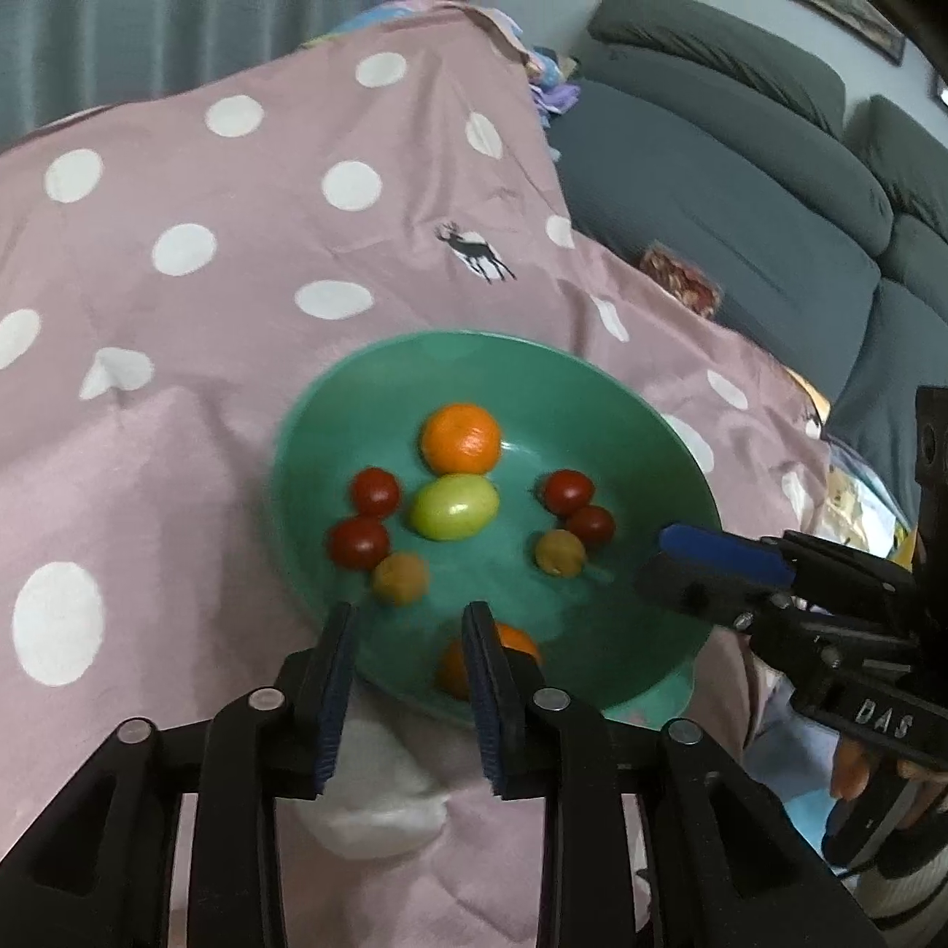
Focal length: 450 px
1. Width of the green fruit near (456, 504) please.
Close to 4.5 centimeters.
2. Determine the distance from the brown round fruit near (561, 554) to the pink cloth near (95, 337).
Looks like 40.2 centimeters.
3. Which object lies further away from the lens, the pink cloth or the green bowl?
The pink cloth.
